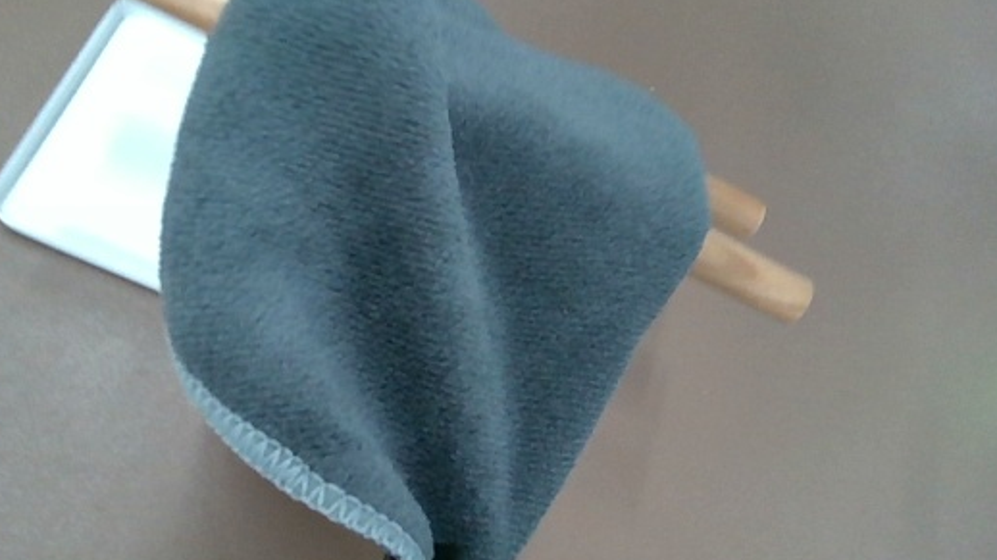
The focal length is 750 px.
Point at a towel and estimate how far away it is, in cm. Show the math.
Location: (432, 228)
Edges: (196, 81), (611, 389)
Apparent size = √((611 − 196)² + (389 − 81)²) = 517 px
Actual size ≈ 10.1 cm
Depth = focal length × actual size / apparent size = 750 × 10.1 / 517 = 14.7 cm
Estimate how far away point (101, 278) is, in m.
0.26
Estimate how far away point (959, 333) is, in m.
0.42
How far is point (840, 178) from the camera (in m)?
0.41
